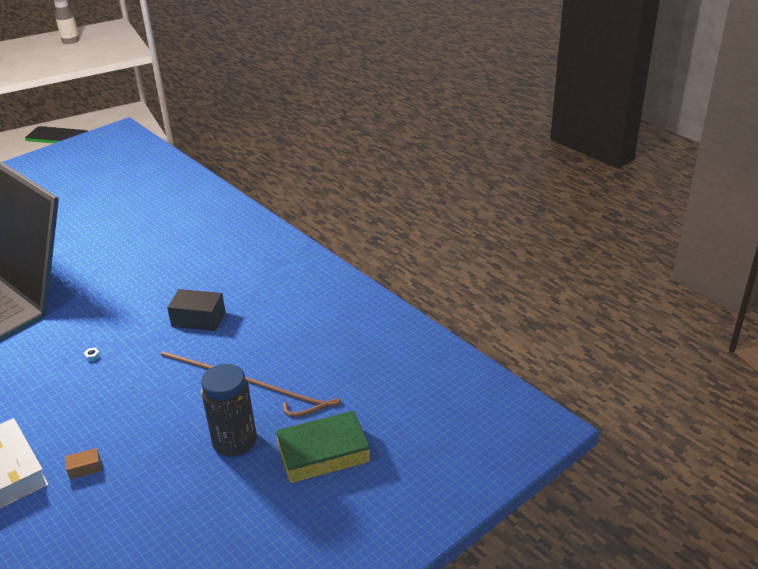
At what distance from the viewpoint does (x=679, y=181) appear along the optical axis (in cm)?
294.4

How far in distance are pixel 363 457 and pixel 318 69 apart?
2853 mm

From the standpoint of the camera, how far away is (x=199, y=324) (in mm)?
1410

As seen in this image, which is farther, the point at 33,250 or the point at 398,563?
the point at 33,250

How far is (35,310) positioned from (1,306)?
0.063 meters

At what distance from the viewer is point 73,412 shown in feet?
4.192

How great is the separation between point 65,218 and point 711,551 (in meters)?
1.439

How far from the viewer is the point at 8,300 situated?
147.4 centimetres

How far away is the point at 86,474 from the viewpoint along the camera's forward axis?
46.50 inches

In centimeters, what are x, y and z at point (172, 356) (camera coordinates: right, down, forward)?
(-31.7, 11.1, 135.9)

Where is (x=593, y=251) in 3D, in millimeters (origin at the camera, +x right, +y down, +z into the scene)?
(639, -98, 2638)

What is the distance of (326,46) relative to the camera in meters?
3.976

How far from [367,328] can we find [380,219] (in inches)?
56.57

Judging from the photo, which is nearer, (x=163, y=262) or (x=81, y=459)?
(x=81, y=459)

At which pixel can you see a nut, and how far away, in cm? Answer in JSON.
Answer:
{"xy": [91, 354], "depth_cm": 137.7}

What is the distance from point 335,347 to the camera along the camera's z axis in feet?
4.506

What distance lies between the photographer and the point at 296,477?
1.155m

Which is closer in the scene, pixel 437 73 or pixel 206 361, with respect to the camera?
pixel 206 361

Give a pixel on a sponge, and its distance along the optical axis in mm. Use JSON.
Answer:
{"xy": [323, 446], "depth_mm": 1168}
